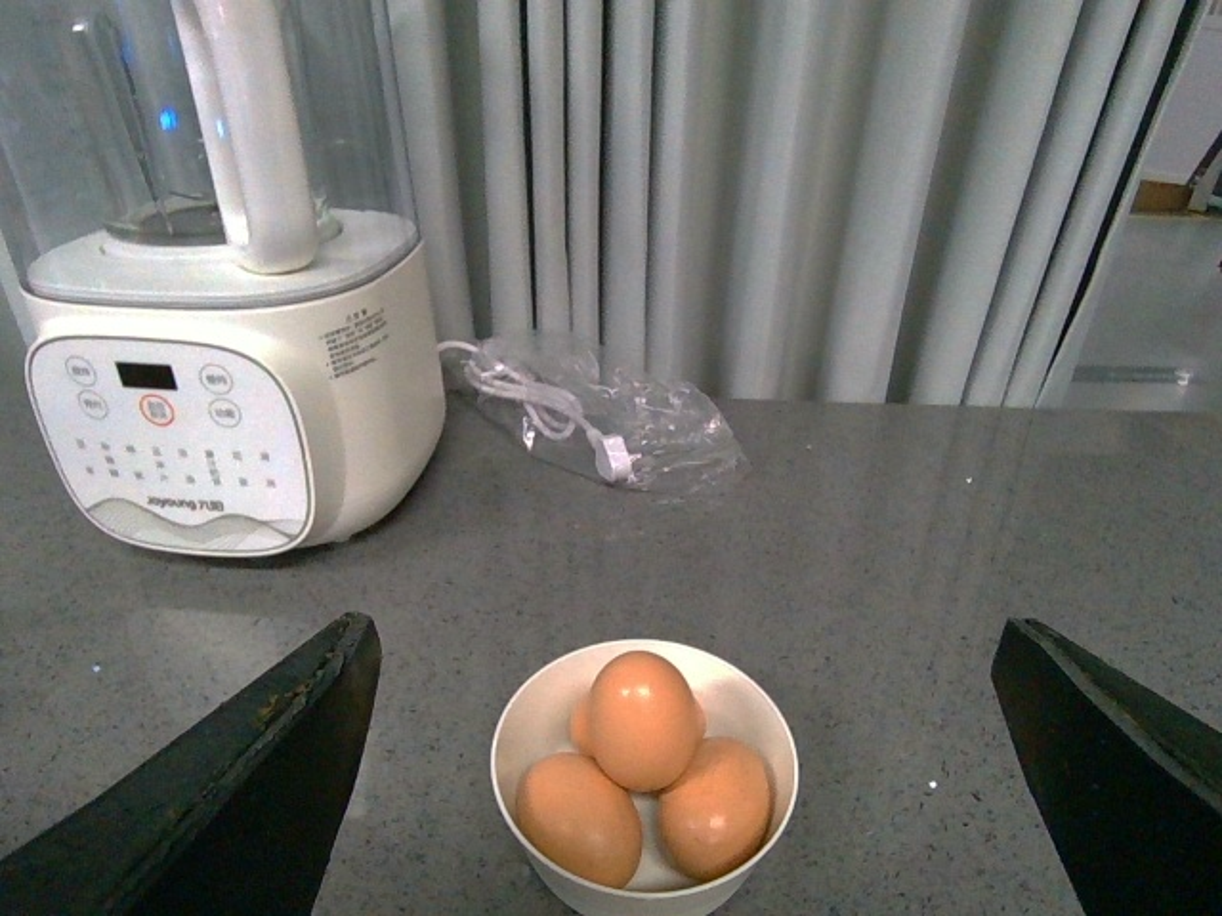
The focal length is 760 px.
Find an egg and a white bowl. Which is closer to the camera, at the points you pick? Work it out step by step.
Egg: at (644, 716), depth ≈ 27.5 cm
White bowl: at (736, 684), depth ≈ 32.7 cm
Compare the depths: 27.5 < 32.7
Answer: egg
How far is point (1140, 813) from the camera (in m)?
0.075
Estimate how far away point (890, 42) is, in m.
0.543
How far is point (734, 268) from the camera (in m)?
0.645
